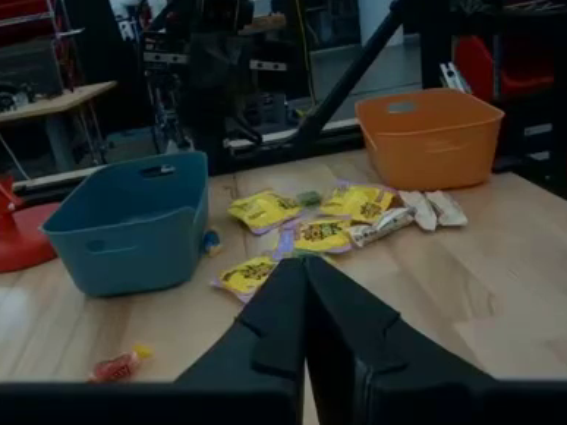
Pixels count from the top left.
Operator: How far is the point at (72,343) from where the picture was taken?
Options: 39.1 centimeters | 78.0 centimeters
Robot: 39.1 centimeters
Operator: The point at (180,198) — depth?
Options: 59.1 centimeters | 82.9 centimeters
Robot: 59.1 centimeters
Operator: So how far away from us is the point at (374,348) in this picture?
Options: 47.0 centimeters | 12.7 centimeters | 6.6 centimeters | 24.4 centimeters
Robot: 6.6 centimeters
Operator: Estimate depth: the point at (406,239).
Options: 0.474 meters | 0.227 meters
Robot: 0.474 meters
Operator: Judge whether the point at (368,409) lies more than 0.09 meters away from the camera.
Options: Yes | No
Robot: No
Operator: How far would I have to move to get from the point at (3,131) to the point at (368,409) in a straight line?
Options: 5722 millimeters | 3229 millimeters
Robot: 3229 millimeters
